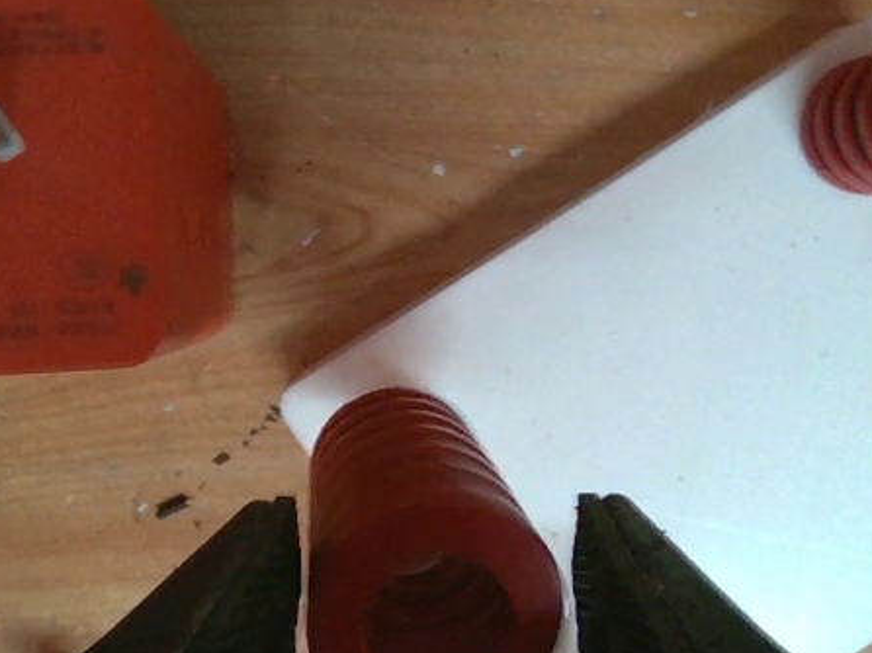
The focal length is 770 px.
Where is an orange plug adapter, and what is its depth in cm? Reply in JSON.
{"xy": [8, 147], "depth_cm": 11.4}
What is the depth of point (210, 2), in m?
0.172
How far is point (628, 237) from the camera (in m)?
0.164
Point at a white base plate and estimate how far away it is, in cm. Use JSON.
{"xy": [786, 360], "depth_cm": 16.7}
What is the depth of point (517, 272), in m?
0.163
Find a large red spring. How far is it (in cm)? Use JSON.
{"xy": [435, 614], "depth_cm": 9.5}
